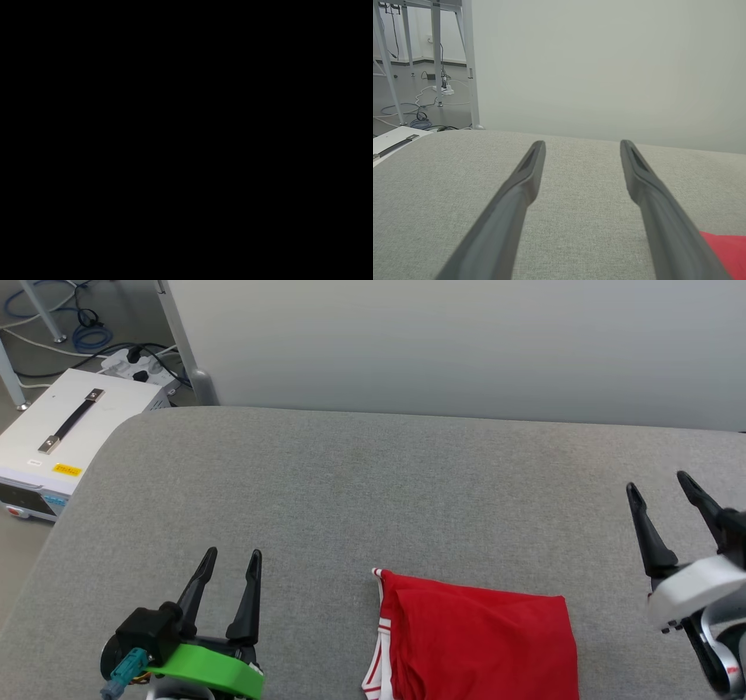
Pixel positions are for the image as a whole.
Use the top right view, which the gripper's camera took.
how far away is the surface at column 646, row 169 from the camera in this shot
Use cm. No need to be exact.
Roughly 8 cm.
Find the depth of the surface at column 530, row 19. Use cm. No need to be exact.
Roughly 56 cm.
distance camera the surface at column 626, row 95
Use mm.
Roughly 654 mm.
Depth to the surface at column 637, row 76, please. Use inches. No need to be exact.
Roughly 24 in.
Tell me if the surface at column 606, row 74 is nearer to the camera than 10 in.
No.
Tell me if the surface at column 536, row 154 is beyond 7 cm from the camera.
Yes.
